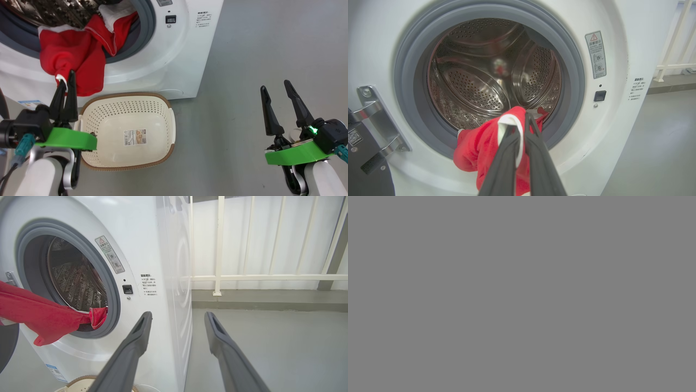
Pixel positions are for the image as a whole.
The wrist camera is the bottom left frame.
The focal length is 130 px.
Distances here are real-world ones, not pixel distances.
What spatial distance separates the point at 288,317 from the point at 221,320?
46.2 cm

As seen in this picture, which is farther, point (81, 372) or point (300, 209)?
point (300, 209)

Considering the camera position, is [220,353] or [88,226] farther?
[88,226]

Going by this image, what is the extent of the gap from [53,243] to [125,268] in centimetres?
30.8

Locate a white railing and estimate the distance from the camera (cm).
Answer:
[217, 250], 103.4 cm

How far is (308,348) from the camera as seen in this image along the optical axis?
65.0 centimetres

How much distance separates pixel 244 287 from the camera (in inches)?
47.58

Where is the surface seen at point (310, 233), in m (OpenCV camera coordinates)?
(0.963, -0.502, 0.870)

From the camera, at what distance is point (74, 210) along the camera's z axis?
25.1cm

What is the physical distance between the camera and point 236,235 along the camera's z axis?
3.353 feet

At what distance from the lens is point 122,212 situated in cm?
22.0

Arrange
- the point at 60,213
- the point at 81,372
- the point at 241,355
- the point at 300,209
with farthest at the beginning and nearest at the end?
the point at 300,209 → the point at 81,372 → the point at 60,213 → the point at 241,355

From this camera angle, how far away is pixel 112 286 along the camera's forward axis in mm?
310

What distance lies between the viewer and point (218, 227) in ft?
3.160

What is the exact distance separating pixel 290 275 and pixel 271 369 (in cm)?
81.3

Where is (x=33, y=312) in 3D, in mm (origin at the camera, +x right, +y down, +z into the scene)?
(-280, 15, 255)

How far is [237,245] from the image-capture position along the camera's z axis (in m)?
1.046

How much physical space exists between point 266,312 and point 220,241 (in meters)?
0.637
